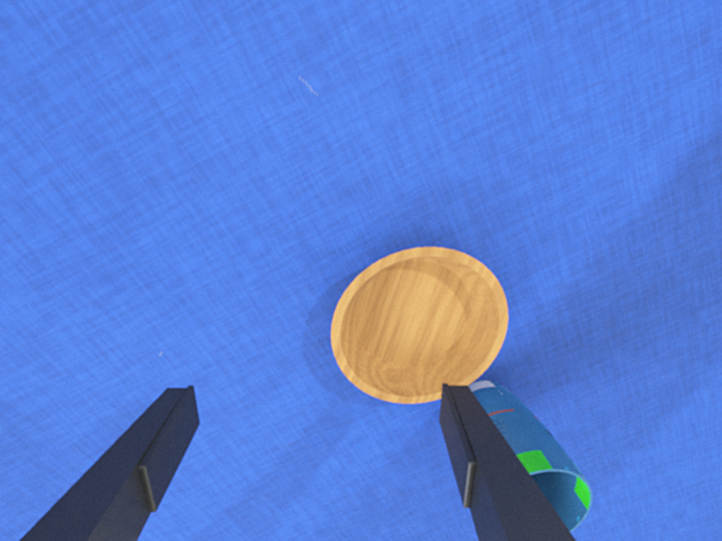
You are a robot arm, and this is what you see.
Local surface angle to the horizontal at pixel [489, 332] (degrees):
65
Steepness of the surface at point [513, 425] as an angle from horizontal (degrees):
87
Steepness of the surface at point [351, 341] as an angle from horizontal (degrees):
62
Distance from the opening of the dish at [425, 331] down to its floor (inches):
0.6
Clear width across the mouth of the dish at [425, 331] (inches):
2.8
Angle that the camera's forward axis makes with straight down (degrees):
23
